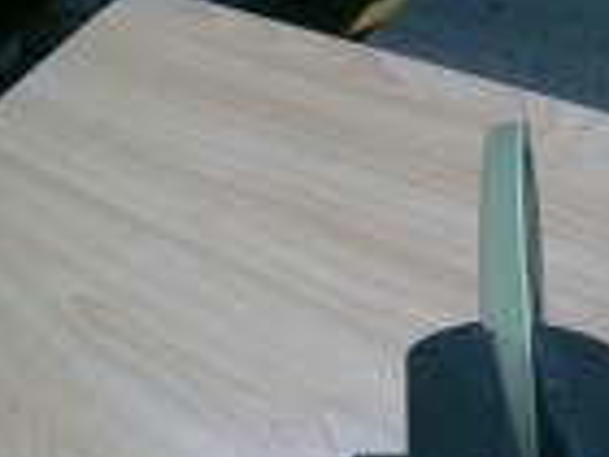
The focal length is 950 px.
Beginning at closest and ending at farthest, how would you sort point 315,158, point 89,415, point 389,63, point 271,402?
point 271,402 < point 89,415 < point 315,158 < point 389,63

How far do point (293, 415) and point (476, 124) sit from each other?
0.16m

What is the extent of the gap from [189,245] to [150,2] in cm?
20.5

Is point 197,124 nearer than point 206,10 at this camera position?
Yes

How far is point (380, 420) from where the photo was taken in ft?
1.08

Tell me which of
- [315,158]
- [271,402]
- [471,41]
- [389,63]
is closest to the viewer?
[271,402]

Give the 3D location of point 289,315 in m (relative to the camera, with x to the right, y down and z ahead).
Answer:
(-0.005, 0.035, 0.376)

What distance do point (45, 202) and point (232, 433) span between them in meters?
0.18

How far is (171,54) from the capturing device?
1.737ft

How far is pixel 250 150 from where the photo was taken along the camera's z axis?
454mm

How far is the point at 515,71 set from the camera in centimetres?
135.5

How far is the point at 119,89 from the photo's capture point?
1.714 ft

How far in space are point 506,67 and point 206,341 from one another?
1080mm

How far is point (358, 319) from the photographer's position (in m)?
0.36

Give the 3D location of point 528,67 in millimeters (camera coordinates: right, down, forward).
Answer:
(322, -228, 1355)

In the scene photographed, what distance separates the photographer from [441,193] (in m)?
0.39

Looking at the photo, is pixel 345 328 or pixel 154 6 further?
pixel 154 6

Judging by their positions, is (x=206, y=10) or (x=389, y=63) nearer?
(x=389, y=63)

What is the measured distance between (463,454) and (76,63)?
0.51 m

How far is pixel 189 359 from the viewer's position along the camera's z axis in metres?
0.38

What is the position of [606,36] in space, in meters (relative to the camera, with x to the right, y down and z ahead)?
(0.432, -0.271, 1.339)

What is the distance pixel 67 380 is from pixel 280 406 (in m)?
0.10

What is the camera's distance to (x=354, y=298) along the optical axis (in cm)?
37.1
